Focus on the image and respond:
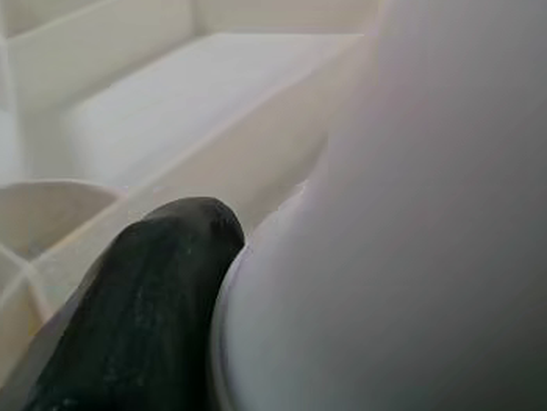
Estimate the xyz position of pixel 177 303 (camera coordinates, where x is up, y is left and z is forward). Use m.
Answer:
(-0.010, 0.010, 0.068)

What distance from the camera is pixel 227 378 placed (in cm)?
7.0

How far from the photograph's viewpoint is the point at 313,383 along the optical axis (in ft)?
0.205

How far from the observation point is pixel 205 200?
0.275 feet

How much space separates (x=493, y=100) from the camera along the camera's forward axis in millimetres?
54

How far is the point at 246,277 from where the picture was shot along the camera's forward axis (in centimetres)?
7.0

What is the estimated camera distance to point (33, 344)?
6.5 cm

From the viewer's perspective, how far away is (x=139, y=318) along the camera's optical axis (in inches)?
2.54

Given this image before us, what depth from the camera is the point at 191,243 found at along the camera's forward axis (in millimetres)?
75

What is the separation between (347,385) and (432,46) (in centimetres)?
3.2

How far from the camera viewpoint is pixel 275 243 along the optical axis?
0.217 feet

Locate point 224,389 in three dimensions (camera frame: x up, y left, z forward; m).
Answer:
(-0.019, 0.005, 0.070)

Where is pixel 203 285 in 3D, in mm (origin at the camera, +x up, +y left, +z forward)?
(-9, 8, 73)
